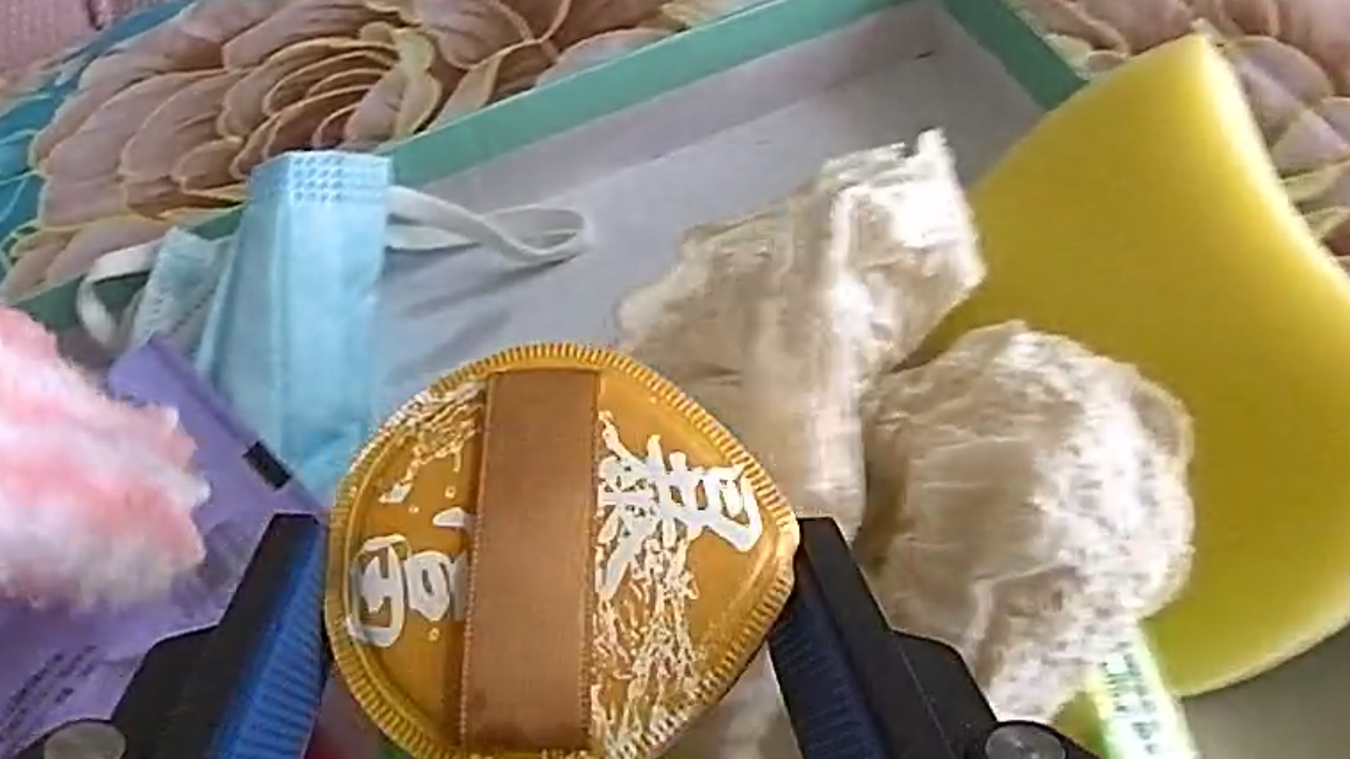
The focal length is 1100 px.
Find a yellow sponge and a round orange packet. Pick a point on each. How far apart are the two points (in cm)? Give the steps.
Yellow sponge: pixel (1137, 223), depth ≈ 15.1 cm
Round orange packet: pixel (565, 559), depth ≈ 10.7 cm
Difference in the image plane ≈ 9.7 cm
Depth difference = 15.1 - 10.7 = 4.4 cm
Total distance = sqrt(difference in the image plane^2 + depth difference^2) = sqrt(9.7^2 + 4.4^2) = 10.7 cm
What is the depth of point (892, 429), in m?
0.141
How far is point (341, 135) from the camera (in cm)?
30.6
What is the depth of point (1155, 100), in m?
0.156
